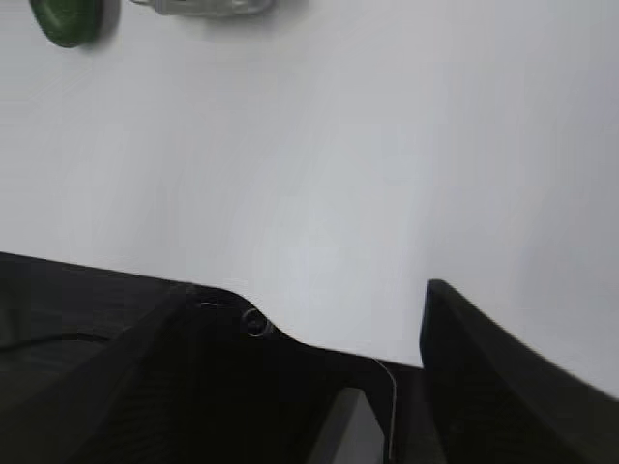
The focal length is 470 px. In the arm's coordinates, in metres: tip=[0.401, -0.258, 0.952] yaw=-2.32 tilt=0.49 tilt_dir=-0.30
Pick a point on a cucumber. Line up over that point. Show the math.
Cucumber: at (67, 19)
Spot straight below the gripper: (366, 259)
Offset right in the picture ~ -0.194 m
Offset up in the picture ~ 0.157 m
Picture right, in the arm's axes = (cos(yaw), sin(yaw)) = (cos(-2.32), sin(-2.32)) = (-0.681, -0.732)
Picture up, in the arm's axes = (-sin(yaw), cos(yaw)) = (0.732, -0.681)
Move = offset right * picture right + offset up * picture up = -0.194 * (-0.681, -0.732) + 0.157 * (0.732, -0.681) = (0.247, 0.035) m
New position = tip + move = (0.401, -0.258) + (0.247, 0.035) = (0.648, -0.223) m
Distance to move = sqrt(0.247**2 + 0.035**2) = 0.249 m
Lined up before the move (within 0.02 m)? 0.249 >= 0.02, so no
